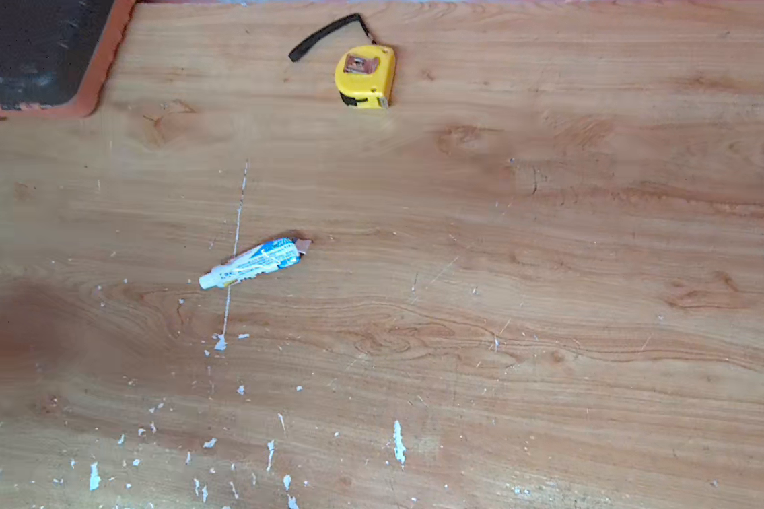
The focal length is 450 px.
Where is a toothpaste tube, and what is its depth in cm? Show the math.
Position in the image: (252, 263)
Edge pixels: (199, 280), (310, 243)
Span in pixels = √((310 - 199)² + (280 - 243)²) = 117 px
Actual span ≈ 10.0 cm
Depth = focal length × actual span / span in pixels = 450 × 10.0 / 117 = 38.5 cm
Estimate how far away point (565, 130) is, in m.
0.405
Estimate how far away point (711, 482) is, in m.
0.307
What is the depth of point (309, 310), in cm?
38.7
